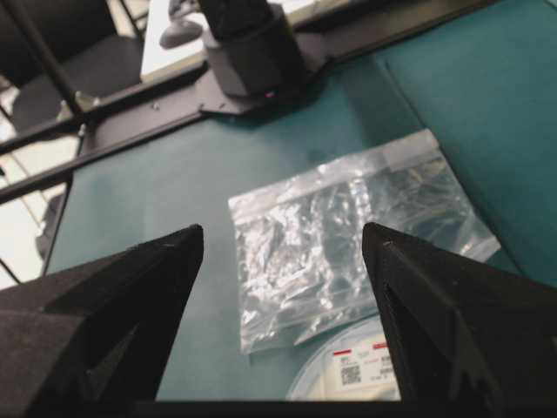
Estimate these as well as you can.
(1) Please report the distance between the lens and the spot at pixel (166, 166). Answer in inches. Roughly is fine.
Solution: That's 28 inches.
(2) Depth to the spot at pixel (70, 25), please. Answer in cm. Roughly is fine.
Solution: About 188 centimetres from the camera.
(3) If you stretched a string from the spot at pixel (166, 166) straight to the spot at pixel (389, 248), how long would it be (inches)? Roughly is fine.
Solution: Looks like 25 inches.
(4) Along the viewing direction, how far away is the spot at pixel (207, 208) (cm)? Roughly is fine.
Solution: Approximately 62 centimetres.
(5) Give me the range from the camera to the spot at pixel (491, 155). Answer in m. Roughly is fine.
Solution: Around 0.53 metres.
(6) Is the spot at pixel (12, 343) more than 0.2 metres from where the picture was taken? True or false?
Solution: false
